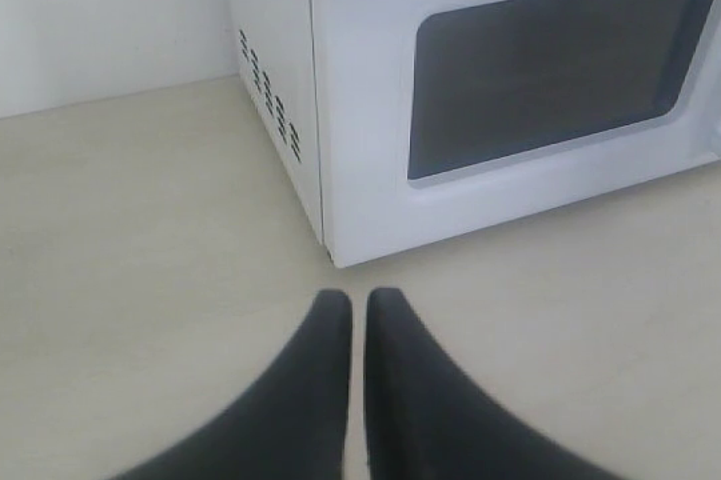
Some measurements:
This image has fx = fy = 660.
- What advance is still needed to bring the fingertips level with the microwave located at column 342, row 94 in cm? Just the number.
= 25.5
- Would the tool's pointing direction hit within 3 cm of the microwave located at column 342, row 94?
= yes
